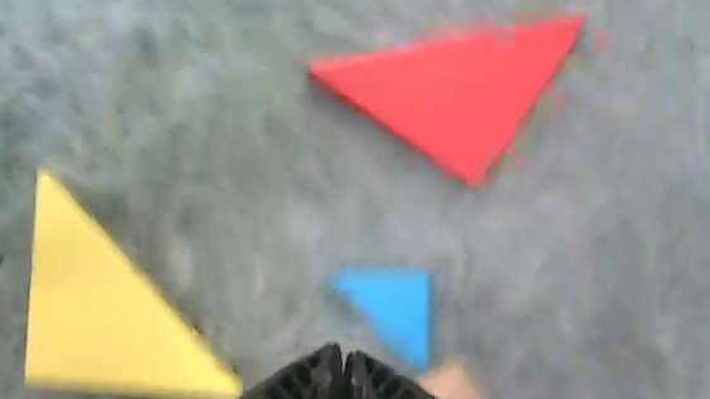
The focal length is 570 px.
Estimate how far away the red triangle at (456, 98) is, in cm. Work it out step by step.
Actual size ≈ 5.6 cm
Edges: (444, 34), (474, 184)
Apparent size = sqrt((474 - 444)^2 + (184 - 34)^2) = 153 px
Distance = focal length * actual size / apparent size = 570 * 5.6 / 153 = 20.9 cm
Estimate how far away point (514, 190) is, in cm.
22.0
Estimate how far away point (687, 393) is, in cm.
23.5
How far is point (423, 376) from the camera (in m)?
0.221
